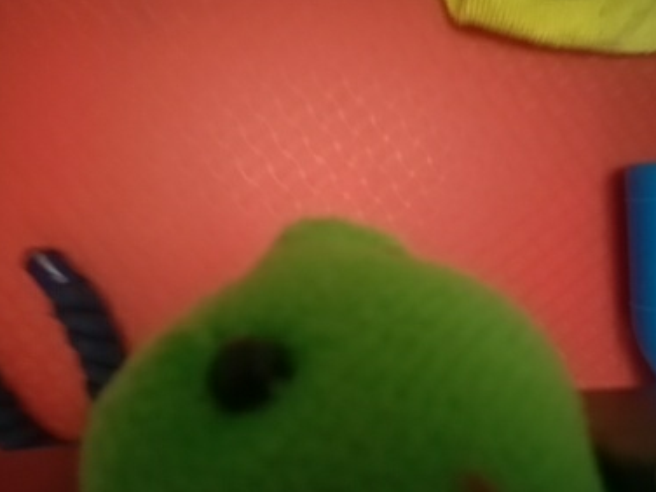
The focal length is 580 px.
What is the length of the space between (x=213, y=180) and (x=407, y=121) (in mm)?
74

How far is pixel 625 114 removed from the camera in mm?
219

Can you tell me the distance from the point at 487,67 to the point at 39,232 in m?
0.175

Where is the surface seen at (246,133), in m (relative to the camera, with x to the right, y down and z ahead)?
(-0.029, -0.041, 0.211)

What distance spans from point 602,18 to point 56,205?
20.8cm

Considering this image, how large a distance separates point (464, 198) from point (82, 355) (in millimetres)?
150

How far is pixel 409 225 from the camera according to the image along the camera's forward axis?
21.7 cm

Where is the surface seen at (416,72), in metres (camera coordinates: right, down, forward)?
(0.032, -0.064, 0.213)

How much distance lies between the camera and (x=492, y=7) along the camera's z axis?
7.94 inches

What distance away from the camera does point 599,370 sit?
0.227m

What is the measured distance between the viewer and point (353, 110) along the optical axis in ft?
0.698

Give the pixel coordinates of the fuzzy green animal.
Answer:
(342, 461)

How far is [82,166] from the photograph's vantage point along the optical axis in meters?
0.208

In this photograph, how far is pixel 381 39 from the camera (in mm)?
211

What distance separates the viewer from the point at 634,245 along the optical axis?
20.5 cm
